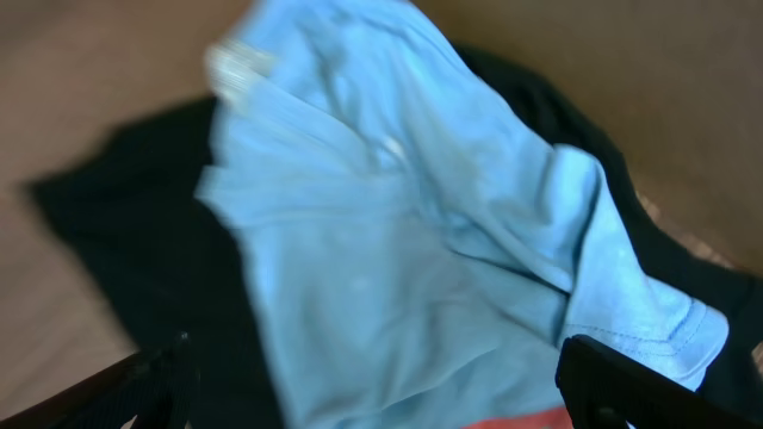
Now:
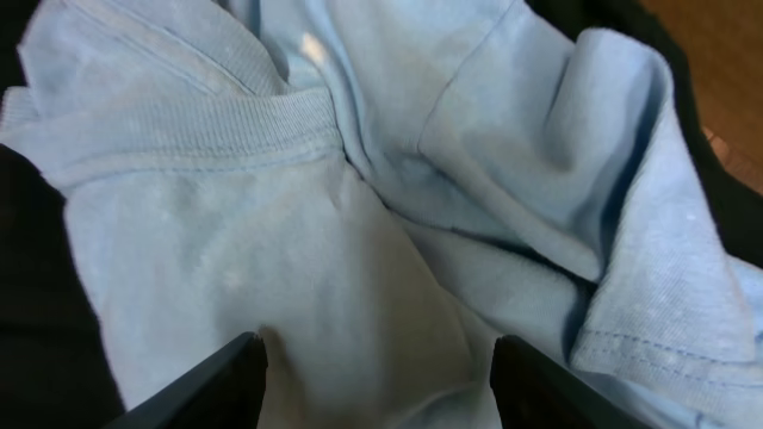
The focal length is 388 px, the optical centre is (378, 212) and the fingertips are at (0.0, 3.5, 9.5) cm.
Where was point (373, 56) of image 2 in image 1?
[434, 154]
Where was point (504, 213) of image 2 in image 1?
[514, 250]
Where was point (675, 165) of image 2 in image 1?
[611, 223]
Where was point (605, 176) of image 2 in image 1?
[571, 229]
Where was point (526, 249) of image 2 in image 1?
[527, 272]
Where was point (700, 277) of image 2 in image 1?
[629, 289]
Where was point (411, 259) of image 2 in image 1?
[459, 276]
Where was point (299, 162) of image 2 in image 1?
[389, 217]
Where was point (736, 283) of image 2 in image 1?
[652, 292]
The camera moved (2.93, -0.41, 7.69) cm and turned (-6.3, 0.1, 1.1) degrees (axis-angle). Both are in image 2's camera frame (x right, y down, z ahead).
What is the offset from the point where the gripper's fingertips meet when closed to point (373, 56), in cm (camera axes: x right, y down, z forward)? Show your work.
Match in image 1: (434, 154)
Lens distortion: small
Without the rotation = (434, 154) rotated by (6.3, -0.1, -1.1) degrees = (433, 108)
Shift in x = 433 − 373 = 60 px
Pixels from centre = 433 − 378 = 55 px
Depth = (focal length × move right − pixels from centre × move ahead) ÷ shift = (388 × 2.93 − 55 × 7.69) ÷ 60 = (1136.84 − 422.95) ÷ 60 = 713.89 ÷ 60 = 11.9 cm
Right of the camera = (x − centre x) × depth ÷ focal length = (373 − 378) × 11.9 ÷ 388 = -0.2 cm
Down from the camera = (y − centre y) × depth ÷ focal length = (56 − 212) × 11.9 ÷ 388 = -4.8 cm
From the fingertips = (right, down, depth) − fingertips = (-0.2, -4.8, 11.9) − (0.0, 3.5, 9.5) = (-0.2, -8.3, 2.4) cm
If I closed now, would that point be between the fingertips? no
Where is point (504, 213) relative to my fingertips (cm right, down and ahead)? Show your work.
Match in image 1: (514, 250)
Lens distortion: small
Without the rotation = (514, 250) rotated by (6.3, -0.1, -1.1) degrees = (513, 205)
Shift in x = 513 − 504 = 9 px, too small to triangulate
Depth by eye ≈ 11.5 cm
Right of the camera = (x − centre x) × depth ÷ focal length = (504 − 378) × 11.5 ÷ 388 = 3.7 cm
Down from the camera = (y − centre y) × depth ÷ focal length = (213 − 212) × 11.5 ÷ 388 = 0.0 cm
From the fingertips = (right, down, depth) − fingertips = (3.7, 0.0, 11.5) − (0.0, 3.5, 9.5) = (3.7, -3.5, 2.0) cm
If I closed now, would that point be between the fingertips? no
